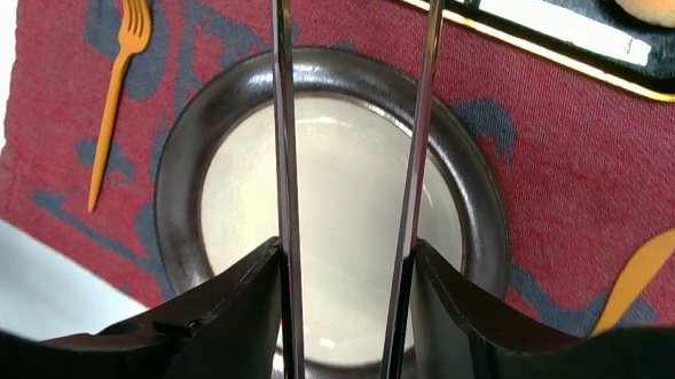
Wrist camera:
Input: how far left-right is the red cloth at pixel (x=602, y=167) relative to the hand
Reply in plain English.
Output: Approximately 13 cm right.
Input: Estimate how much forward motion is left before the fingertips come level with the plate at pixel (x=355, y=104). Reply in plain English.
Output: The plate at pixel (x=355, y=104): 12 cm.
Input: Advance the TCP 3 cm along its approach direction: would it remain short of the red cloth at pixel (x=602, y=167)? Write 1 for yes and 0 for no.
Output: 1
